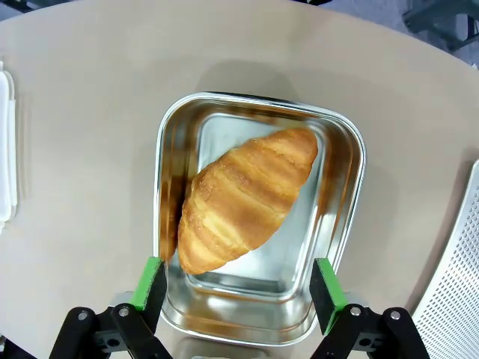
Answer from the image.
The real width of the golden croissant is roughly 6.6cm.
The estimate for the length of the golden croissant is 11.2cm.
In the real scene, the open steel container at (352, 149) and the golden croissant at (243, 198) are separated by 7.6cm, point to point.
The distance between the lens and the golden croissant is 17.6cm.
